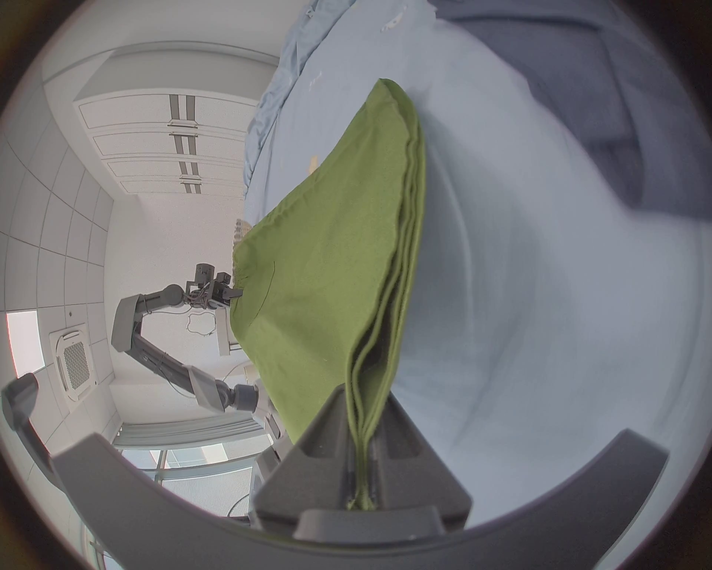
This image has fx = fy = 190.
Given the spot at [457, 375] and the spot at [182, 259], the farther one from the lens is the spot at [182, 259].
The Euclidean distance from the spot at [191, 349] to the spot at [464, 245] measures 397.2 cm.
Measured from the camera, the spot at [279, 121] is 48.3 cm away.
